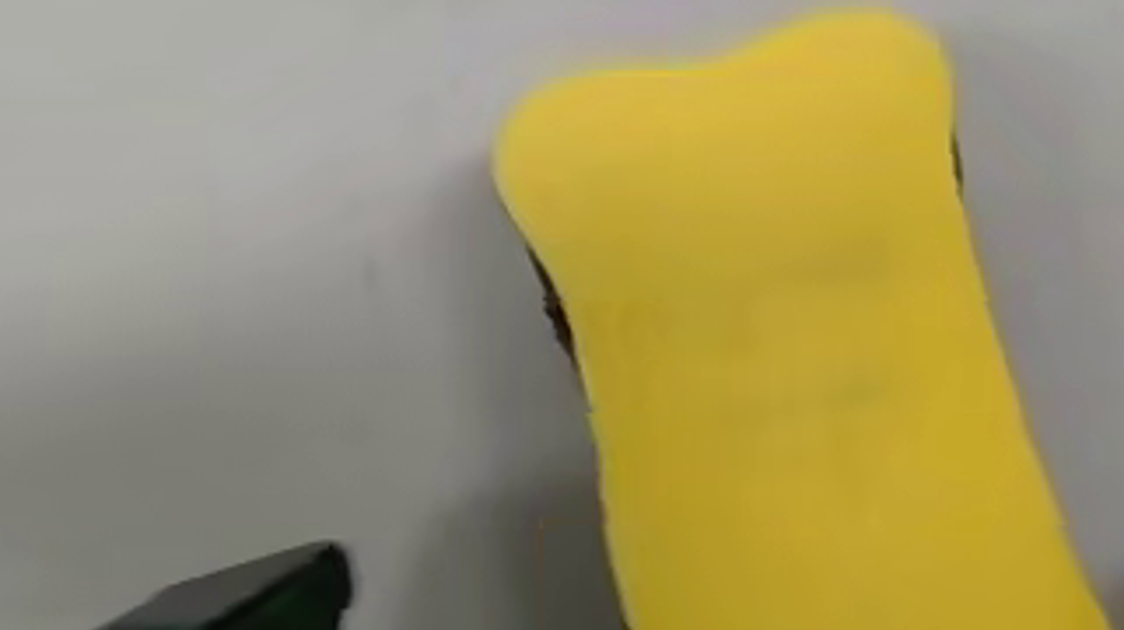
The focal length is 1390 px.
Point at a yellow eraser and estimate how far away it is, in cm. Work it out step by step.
Pixel: (831, 449)
Endpoints: (605, 517), (1029, 425)
Apparent span = √((1029 − 605)² + (517 − 425)²) = 434 px
Real span ≈ 3.1 cm
Depth = focal length × real span ÷ apparent span = 1390 × 3.1 ÷ 434 = 9.9 cm
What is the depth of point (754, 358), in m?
0.10
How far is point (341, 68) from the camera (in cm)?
13.6
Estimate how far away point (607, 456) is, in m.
0.10
